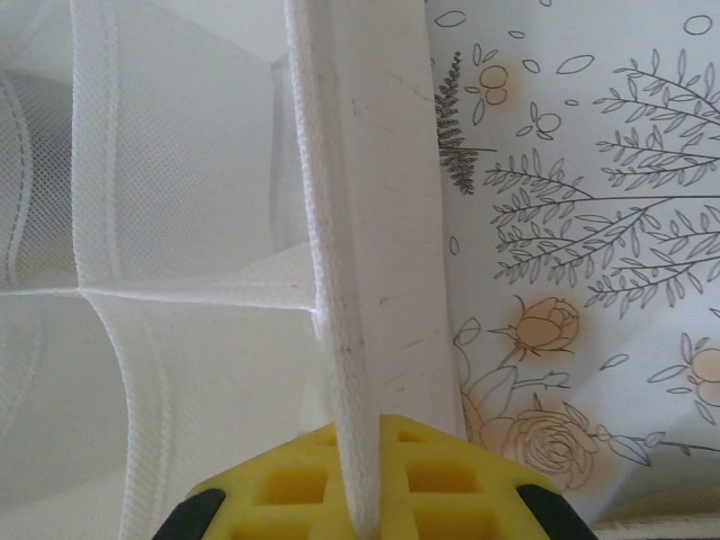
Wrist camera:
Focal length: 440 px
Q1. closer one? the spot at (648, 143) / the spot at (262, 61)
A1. spot at (648, 143)

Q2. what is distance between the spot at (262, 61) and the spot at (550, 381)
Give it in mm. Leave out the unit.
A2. 169

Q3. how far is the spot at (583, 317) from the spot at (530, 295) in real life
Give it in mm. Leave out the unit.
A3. 17

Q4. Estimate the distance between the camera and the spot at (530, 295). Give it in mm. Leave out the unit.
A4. 142

